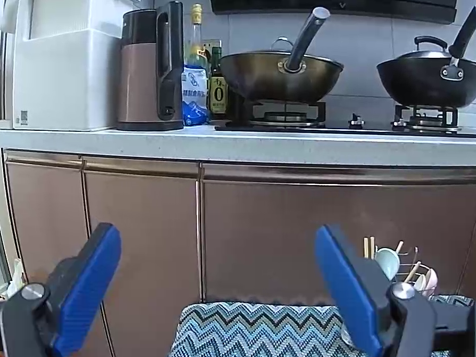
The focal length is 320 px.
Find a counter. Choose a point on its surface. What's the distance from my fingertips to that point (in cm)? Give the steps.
Where the fingertips would meet: pixel (218, 223), depth ≈ 13.1 cm
Counter: pixel (327, 141), depth ≈ 51.4 cm
Forward = object depth - fingertip depth = 51.4 - 13.1 = 38.3 cm
Right of the fingertips ≈ 18.1 cm
Down from the fingertips ≈ -3.2 cm
Distance = sqrt(forward^2 + right^2 + down^2) = sqrt(38.3^2 + 18.1^2 + (-3.2)^2) = 42.5 cm
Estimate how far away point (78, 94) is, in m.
0.60
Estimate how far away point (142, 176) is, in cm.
59.5
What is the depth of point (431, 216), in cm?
49.4
